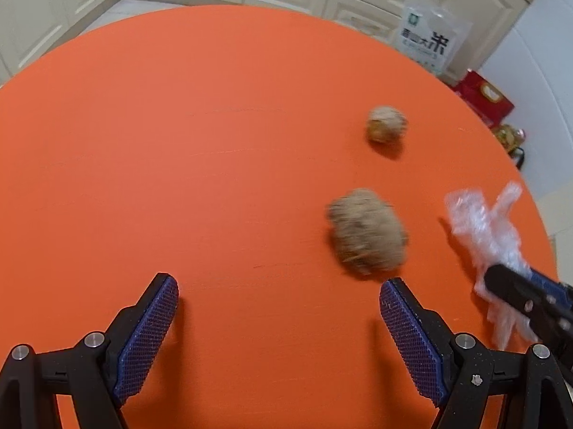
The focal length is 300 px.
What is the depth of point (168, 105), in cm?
21.0
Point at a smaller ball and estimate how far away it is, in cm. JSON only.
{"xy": [387, 124], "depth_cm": 20.3}
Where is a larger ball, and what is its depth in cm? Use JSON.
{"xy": [367, 232], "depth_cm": 16.4}
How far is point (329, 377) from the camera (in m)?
0.152
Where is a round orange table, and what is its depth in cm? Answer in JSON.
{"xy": [134, 177], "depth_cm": 18.2}
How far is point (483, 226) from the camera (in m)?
0.167
